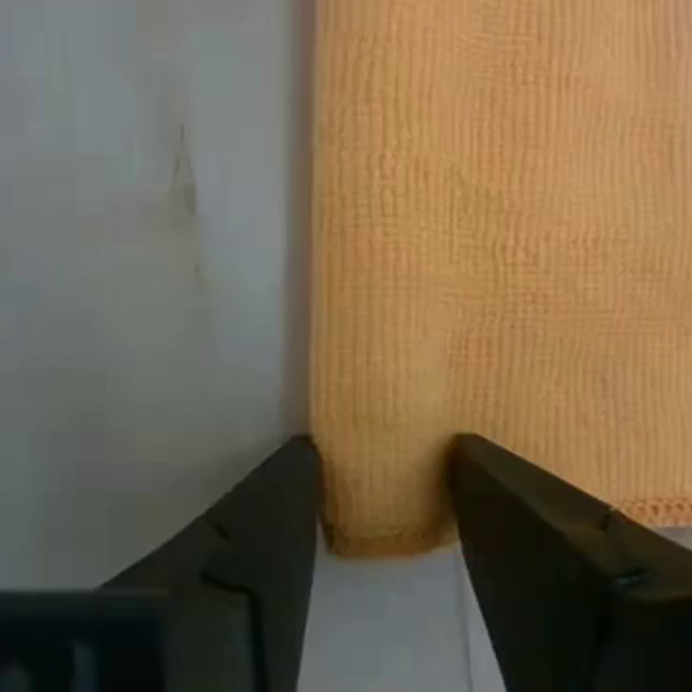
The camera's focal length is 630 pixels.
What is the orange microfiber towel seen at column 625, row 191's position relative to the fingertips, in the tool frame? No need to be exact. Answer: Travel 0.05 m to the right, 0.04 m up and 0.03 m forward.
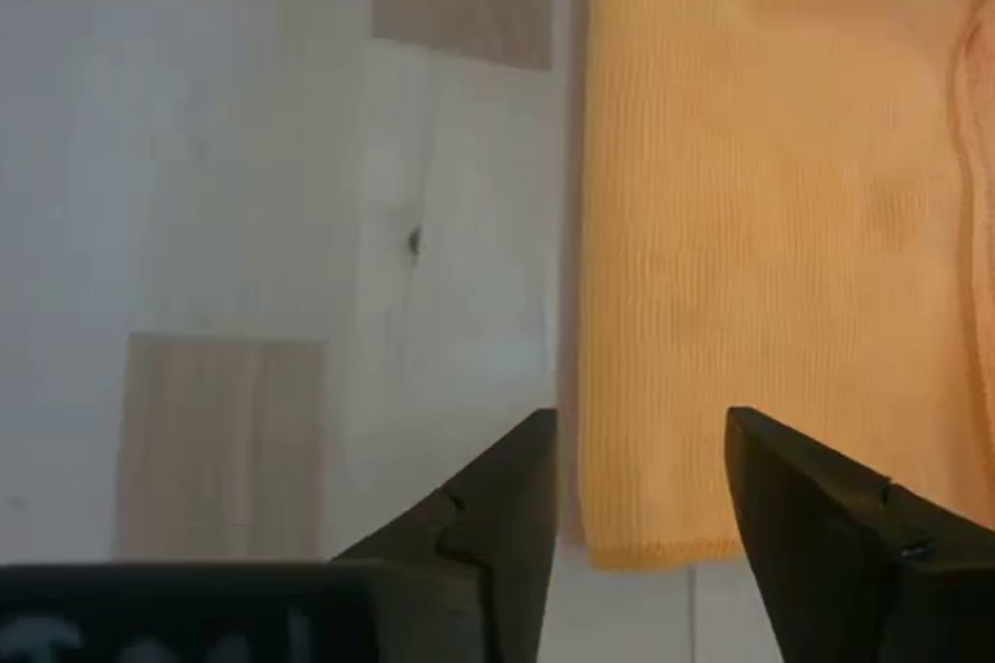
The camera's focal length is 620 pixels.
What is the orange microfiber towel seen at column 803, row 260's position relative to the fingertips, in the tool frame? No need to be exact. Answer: Travel 0.06 m to the right, 0.01 m up and 0.09 m forward.
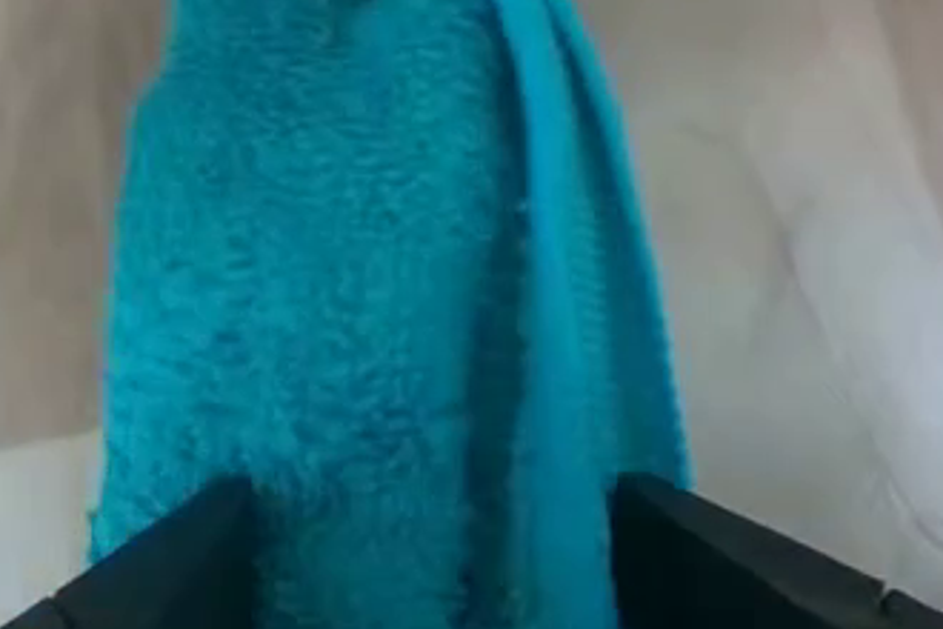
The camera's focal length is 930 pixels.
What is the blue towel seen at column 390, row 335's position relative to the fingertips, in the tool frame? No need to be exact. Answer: Travel 0.00 m to the left, 0.02 m up and 0.01 m forward.
